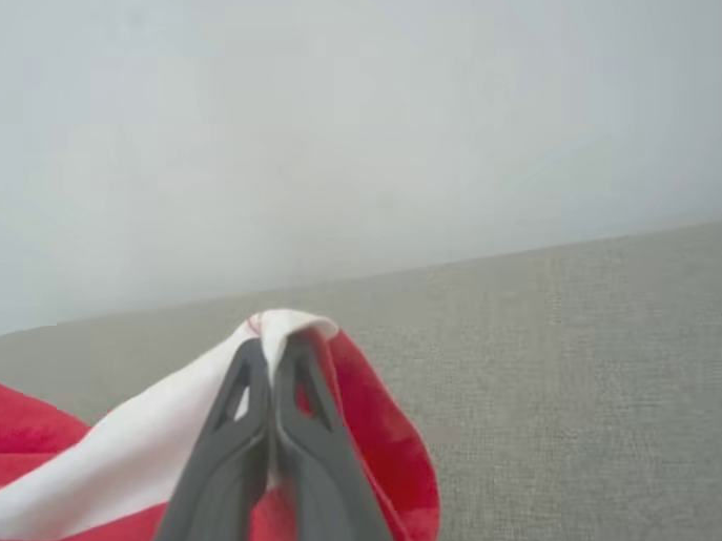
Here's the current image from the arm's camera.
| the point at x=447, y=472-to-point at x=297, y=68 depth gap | 26 cm |
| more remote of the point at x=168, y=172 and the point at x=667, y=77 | the point at x=168, y=172 |
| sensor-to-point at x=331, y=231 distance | 58 cm |
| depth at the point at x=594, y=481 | 22 cm |
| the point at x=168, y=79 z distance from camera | 53 cm |
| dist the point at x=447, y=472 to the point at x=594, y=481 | 6 cm |
